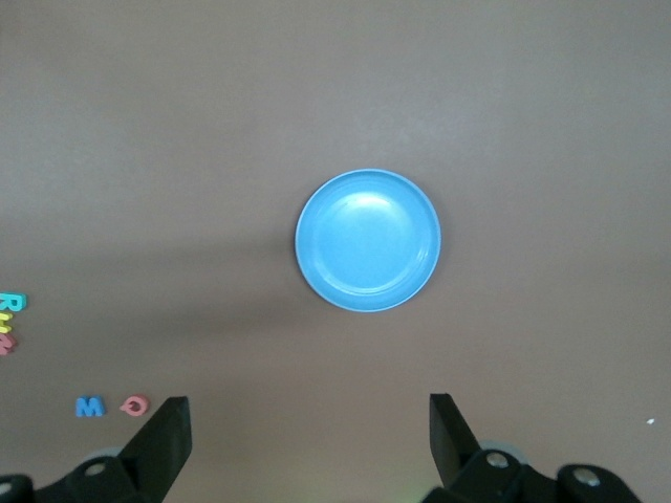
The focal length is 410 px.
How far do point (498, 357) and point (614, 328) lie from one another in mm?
179

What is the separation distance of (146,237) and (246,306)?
0.567 feet

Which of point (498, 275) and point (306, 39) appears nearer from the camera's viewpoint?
point (306, 39)

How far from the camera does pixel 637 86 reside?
0.54m

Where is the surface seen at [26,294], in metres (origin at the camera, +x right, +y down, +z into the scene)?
(-0.455, 0.061, 0.587)

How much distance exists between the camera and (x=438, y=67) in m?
0.54

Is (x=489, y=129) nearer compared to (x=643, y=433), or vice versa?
(x=489, y=129)

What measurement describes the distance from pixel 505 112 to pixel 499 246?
0.18m

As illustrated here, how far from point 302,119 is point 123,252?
12.45 inches

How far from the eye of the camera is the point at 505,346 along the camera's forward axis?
60.8 centimetres

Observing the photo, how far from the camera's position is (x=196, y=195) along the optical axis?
564 mm

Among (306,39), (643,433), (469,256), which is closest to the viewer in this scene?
(306,39)

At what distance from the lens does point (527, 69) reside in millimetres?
537

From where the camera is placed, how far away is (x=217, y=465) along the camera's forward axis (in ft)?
2.10

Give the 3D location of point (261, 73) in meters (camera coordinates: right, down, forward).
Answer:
(-0.101, -0.238, 0.536)

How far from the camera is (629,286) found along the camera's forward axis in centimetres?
59.2

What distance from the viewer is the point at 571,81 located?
540 millimetres

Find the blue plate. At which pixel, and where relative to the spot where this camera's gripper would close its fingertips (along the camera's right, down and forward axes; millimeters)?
(368,240), offset (54, -78, 410)
